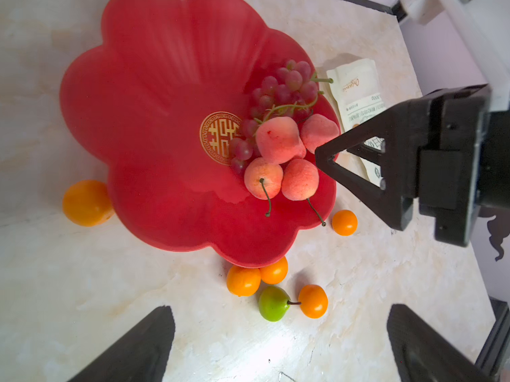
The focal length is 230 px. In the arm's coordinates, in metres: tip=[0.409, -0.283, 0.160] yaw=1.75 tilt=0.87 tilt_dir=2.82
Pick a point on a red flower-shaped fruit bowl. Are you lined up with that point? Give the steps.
Red flower-shaped fruit bowl: pixel (147, 85)
Spot straight below the gripper: (199, 286)
Gap right in the image ≈ -0.065 m
Gap up in the image ≈ 0.166 m
Image right, in the arm's axes = (cos(yaw), sin(yaw)) = (cos(1.75), sin(1.75)) = (-0.178, 0.984)
Image up, in the arm's axes = (-sin(yaw), cos(yaw)) = (-0.984, -0.178)
Move = gap right × image right + gap up × image up = -0.065 × (-0.178, 0.984) + 0.166 × (-0.984, -0.178) = (-0.152, -0.094) m
New position = tip + move = (0.409, -0.283) + (-0.152, -0.094) = (0.257, -0.377) m
Length of the move = √((-0.152)² + (-0.094)²) = 0.179 m
Lined up (within 0.02 m)? 0.179 ≥ 0.02, so no
